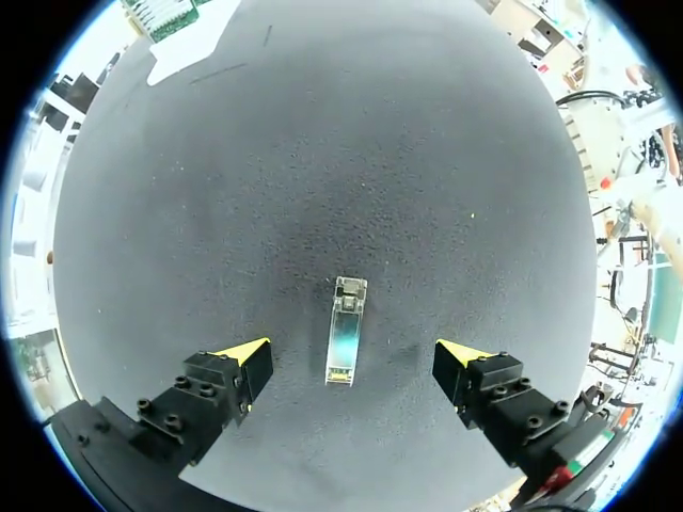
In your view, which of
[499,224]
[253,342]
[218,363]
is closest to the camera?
[218,363]

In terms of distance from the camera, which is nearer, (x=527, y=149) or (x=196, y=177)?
(x=196, y=177)

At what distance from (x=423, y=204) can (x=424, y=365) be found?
0.285 ft

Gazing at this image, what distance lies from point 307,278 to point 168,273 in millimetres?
87

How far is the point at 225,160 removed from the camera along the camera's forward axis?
104 mm

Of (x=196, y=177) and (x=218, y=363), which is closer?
(x=218, y=363)

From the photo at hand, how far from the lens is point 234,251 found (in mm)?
103

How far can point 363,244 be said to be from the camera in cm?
10.8

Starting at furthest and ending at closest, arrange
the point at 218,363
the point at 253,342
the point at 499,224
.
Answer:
the point at 499,224, the point at 253,342, the point at 218,363

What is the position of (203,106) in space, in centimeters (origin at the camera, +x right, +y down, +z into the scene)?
(-10.5, -10.9, 10.3)

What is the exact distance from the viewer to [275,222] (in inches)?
4.14

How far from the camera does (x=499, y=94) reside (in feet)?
0.407

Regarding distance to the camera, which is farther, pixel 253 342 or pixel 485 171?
pixel 485 171

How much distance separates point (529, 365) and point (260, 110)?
0.839 feet

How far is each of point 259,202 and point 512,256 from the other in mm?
152

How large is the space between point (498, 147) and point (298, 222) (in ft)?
0.475

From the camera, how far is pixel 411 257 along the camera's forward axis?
0.362ft

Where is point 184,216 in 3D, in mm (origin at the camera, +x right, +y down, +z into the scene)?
(-97, -26, 101)

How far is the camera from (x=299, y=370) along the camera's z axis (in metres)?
0.103

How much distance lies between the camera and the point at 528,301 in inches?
4.62

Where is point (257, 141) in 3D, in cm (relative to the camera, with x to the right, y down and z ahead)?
(-5.3, -6.7, 10.5)

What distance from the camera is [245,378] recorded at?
7.1 cm

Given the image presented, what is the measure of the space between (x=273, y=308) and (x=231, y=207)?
57 millimetres
